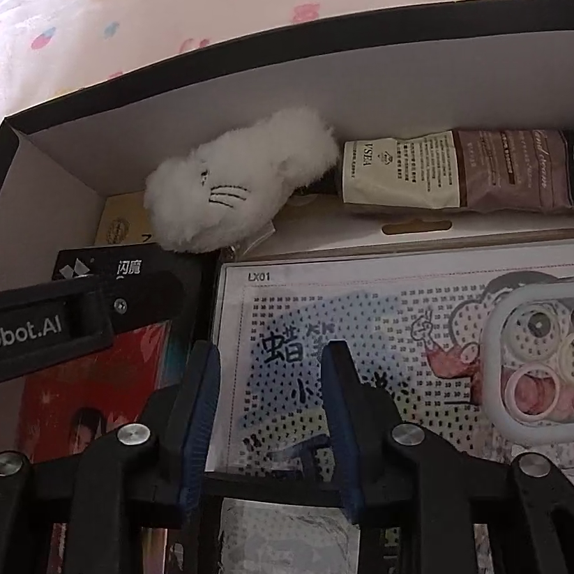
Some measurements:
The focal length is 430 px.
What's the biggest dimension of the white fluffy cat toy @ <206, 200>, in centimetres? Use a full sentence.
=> Along its longest axis, the white fluffy cat toy @ <206, 200> measures 8.4 centimetres.
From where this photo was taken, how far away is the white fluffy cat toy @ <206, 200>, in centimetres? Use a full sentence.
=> The camera sees the white fluffy cat toy @ <206, 200> at a depth of 16.5 centimetres.
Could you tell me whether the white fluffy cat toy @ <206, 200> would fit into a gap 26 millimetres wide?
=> no
